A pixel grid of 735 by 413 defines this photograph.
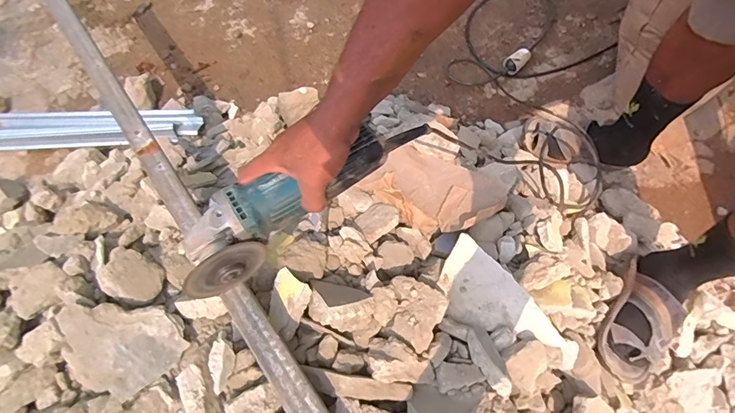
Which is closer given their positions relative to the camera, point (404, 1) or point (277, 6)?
point (404, 1)

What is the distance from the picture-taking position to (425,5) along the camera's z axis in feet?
1.166

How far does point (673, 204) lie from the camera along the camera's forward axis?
2.965 ft

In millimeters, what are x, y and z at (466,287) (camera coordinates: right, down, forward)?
(137, 113, 591)

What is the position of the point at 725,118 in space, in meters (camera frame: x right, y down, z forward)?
(0.808, -0.199, 0.967)

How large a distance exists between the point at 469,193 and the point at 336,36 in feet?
2.212

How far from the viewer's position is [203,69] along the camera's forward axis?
44.57 inches

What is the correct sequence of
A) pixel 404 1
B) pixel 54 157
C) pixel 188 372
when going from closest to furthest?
1. pixel 404 1
2. pixel 188 372
3. pixel 54 157

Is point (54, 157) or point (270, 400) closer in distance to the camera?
point (270, 400)

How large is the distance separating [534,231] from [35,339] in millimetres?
698

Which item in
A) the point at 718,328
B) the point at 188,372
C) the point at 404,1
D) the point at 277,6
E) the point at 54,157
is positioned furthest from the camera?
the point at 277,6

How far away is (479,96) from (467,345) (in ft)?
2.220

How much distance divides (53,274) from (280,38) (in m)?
0.843

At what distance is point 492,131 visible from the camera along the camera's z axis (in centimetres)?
96.7

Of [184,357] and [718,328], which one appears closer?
[184,357]

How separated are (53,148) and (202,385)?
0.848 metres

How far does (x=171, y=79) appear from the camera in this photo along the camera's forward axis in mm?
1123

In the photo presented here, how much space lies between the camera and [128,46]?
1190 millimetres

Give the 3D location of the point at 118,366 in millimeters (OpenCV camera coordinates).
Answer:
(-284, 183, 487)

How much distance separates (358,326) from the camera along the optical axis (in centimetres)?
52.6

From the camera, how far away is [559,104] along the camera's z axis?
3.311 feet

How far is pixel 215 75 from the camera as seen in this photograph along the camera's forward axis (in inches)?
44.22

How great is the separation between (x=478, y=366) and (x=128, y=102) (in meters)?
0.576
